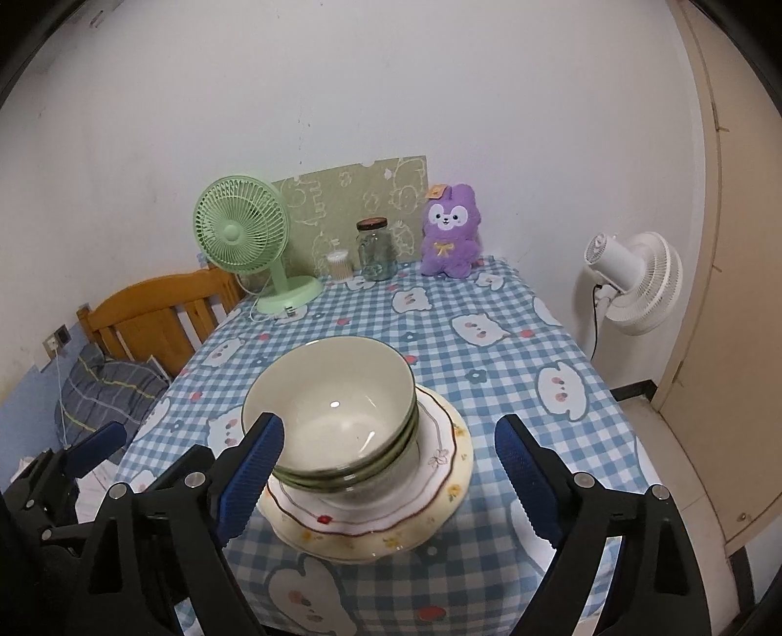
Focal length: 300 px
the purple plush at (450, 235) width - 12.7 cm
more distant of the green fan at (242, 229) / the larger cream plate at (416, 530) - The green fan
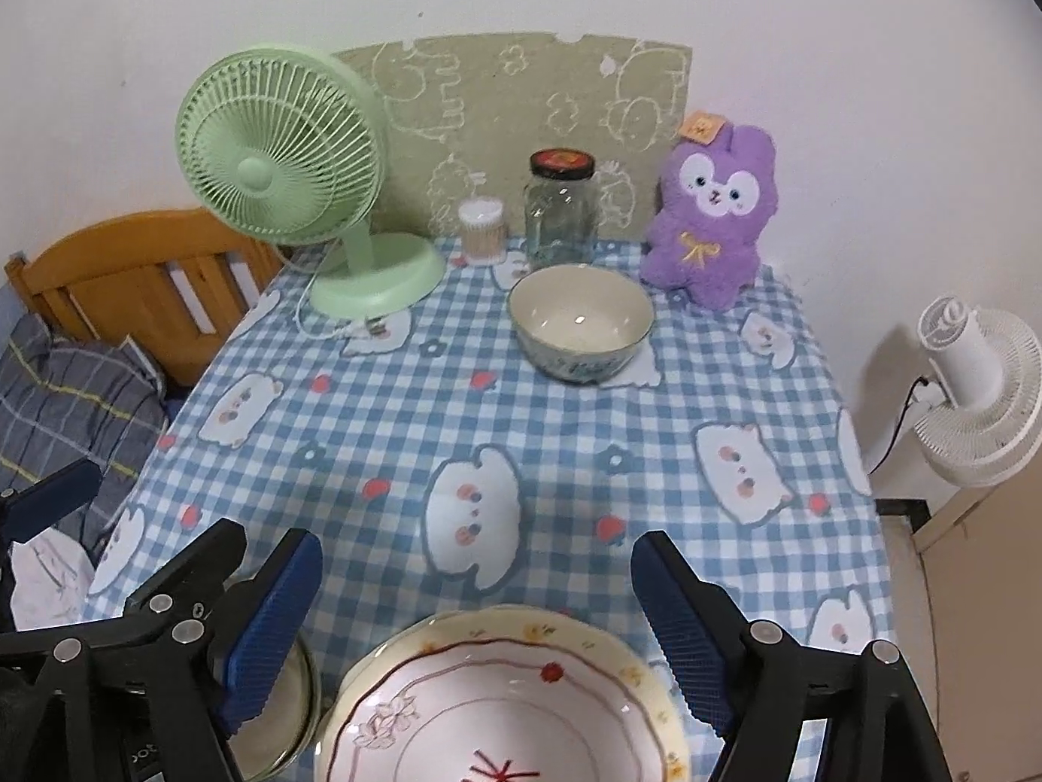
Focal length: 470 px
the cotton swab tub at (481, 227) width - 5.4 cm
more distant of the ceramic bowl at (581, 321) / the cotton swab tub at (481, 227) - The cotton swab tub
